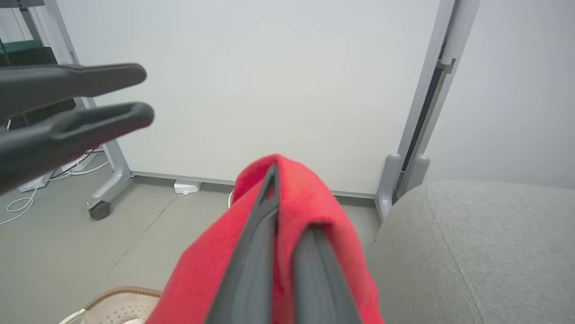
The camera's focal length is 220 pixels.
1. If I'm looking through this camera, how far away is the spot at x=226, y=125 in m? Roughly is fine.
0.67
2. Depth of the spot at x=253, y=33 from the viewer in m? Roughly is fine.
0.53
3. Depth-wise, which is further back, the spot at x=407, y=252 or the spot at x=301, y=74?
spot at x=301, y=74
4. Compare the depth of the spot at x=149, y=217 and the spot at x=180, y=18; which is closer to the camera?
spot at x=180, y=18
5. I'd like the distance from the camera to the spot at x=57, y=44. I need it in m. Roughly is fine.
0.61
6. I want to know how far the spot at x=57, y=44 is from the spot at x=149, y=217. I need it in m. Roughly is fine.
0.59
